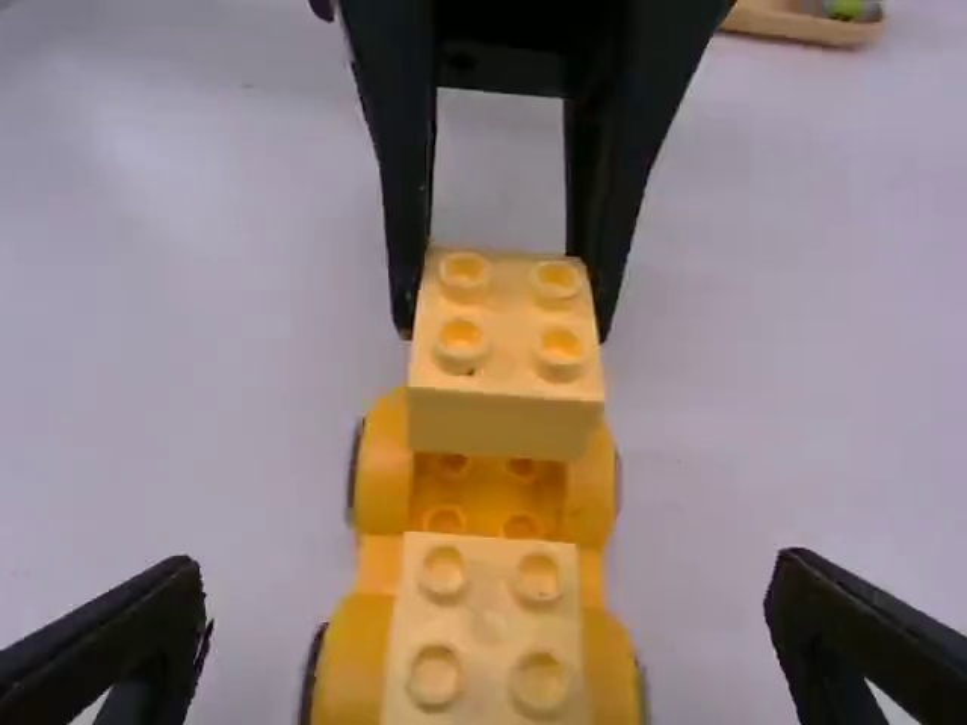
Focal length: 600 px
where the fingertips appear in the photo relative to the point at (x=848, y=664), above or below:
Above.
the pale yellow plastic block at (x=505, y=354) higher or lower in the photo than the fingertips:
Higher.
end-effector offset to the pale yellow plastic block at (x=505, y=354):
Right by 0.1 in; up by 1.2 in; forward by 0.9 in.
